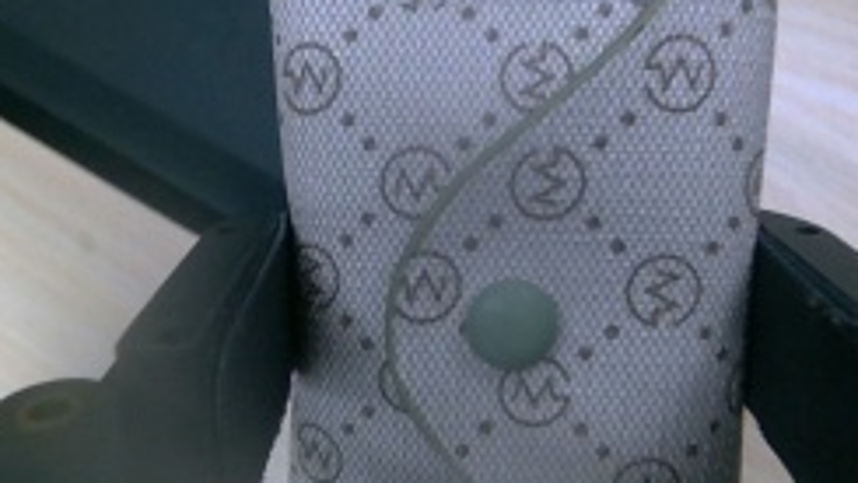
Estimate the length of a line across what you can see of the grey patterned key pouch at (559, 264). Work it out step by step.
Physical span ≈ 5.1 cm
Opposite edges: (299, 264), (747, 264)
Span in pixels = 747 − 299 = 448 px
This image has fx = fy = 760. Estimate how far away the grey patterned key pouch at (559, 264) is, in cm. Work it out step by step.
Depth = focal length × physical span ÷ span in pixels = 760 × 5.1 ÷ 448 = 8.7 cm
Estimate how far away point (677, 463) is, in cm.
8.6
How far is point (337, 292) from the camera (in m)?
0.088
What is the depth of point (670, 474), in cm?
8.6
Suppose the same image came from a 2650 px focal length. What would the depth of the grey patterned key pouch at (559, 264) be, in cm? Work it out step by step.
Depth = focal length × physical span ÷ span in pixels = 2650 × 5.1 ÷ 448 = 30.2 cm
